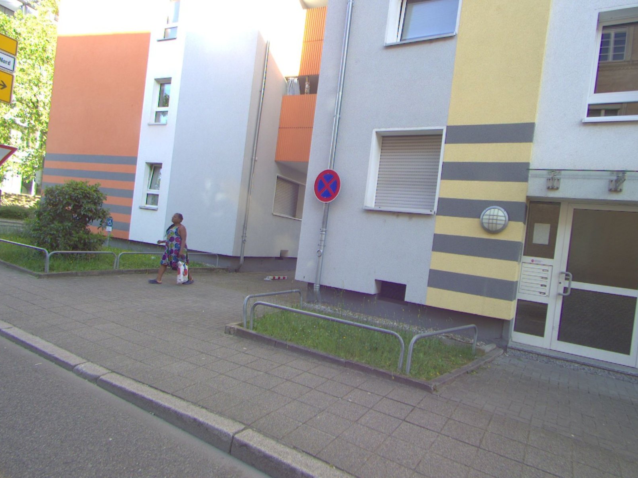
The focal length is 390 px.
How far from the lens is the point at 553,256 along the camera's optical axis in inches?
225

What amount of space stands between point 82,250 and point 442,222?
8.47 meters

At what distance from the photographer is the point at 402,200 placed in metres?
6.89

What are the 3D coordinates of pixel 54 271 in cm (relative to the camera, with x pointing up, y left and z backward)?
(-66, 555, -842)

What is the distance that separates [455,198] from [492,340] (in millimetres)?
2155

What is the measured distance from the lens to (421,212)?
6.59 meters

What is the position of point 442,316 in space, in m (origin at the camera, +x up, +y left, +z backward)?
(-1.20, -1.99, -6.27)

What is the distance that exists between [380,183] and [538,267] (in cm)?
291

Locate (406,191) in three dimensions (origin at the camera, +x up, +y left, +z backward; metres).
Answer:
(0.81, -1.54, -6.88)

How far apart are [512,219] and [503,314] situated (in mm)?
1337

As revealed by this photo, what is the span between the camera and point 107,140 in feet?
48.4

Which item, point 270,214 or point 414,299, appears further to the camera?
point 270,214

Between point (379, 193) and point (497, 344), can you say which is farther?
point (379, 193)

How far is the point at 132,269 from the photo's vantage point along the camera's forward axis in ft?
31.8

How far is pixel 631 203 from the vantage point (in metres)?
5.11

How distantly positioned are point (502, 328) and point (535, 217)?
67.1 inches

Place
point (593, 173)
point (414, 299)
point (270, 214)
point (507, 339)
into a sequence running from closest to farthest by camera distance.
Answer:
point (593, 173) → point (507, 339) → point (414, 299) → point (270, 214)

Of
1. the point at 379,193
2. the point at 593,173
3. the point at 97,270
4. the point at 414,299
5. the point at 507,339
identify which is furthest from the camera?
the point at 97,270

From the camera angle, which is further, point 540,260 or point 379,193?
point 379,193

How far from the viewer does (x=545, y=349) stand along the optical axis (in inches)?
223

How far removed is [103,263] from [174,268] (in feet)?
6.27

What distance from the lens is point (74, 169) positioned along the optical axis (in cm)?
1554

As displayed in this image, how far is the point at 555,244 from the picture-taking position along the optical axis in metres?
5.74
